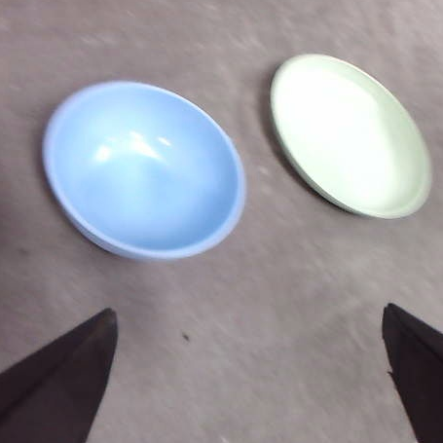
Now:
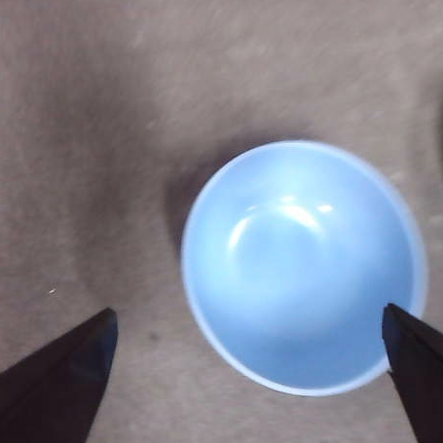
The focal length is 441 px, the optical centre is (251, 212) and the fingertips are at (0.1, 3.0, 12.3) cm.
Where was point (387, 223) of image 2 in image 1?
[216, 151]
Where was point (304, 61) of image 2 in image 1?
[147, 53]
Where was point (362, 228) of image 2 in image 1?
[198, 157]
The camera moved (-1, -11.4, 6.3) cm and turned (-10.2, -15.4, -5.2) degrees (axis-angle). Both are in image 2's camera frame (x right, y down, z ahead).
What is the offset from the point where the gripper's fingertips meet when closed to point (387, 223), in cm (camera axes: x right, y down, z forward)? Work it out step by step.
Match in image 1: (216, 151)
Lens distortion: small
Without the rotation = (216, 151) rotated by (10.2, 15.4, 5.2) degrees = (347, 68)
Shift in y = 68 - 223 = -155 px
Pixels from centre = 68 - 212 = -144 px
Depth = (focal length * move down - pixels from centre * move ahead) / shift = (441 * (-11.4) - (-144) * 6.3) / (-155) = (-5027.4 - (-907.2)) / (-155) = -4120.2 / (-155) = 26.6 cm
Right of the camera = (x - centre x) * depth / focal length = (387 - 251) * 26.6 / 441 = 8.2 cm
Down from the camera = (y - centre y) * depth / focal length = (223 - 212) * 26.6 / 441 = 0.7 cm
From the fingertips = (right, down, depth) - fingertips = (8.2, 0.7, 26.6) - (0.1, 3.0, 12.3) = (8.1, -2.3, 14.3) cm
Between the fingers? no
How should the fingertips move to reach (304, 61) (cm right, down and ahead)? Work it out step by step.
Match in image 1: (147, 53)
Lens distortion: small
Without the rotation = (147, 53) rotated by (10.2, 15.4, 5.2) degrees = (283, -42)
Shift in y = -42 - 61 = -103 px
Pixels from centre = -42 - 212 = -254 px
Depth = (focal length * move down - pixels from centre * move ahead) / shift = (441 * (-11.4) - (-254) * 6.3) / (-103) = (-5027.4 - (-1600.2)) / (-103) = -3427.2 / (-103) = 33.3 cm
Right of the camera = (x - centre x) * depth / focal length = (304 - 251) * 33.3 / 441 = 4.0 cm
Down from the camera = (y - centre y) * depth / focal length = (61 - 212) * 33.3 / 441 = -11.4 cm
From the fingertips = (right, down, depth) - fingertips = (4.0, -11.4, 33.3) - (0.1, 3.0, 12.3) = (3.9, -14.4, 21.0) cm
Between the fingers? no
